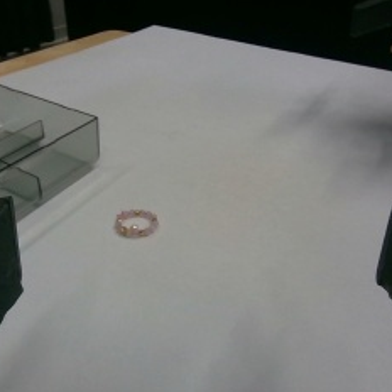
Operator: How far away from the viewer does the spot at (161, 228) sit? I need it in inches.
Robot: 9.5 in
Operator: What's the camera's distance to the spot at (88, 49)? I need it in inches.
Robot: 20.6 in
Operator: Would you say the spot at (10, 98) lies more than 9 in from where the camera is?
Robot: yes
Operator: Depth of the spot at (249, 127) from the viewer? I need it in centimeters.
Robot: 36.6 cm
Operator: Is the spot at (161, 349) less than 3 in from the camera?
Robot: no
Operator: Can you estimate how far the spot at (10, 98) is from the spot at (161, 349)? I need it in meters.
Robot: 0.239 m
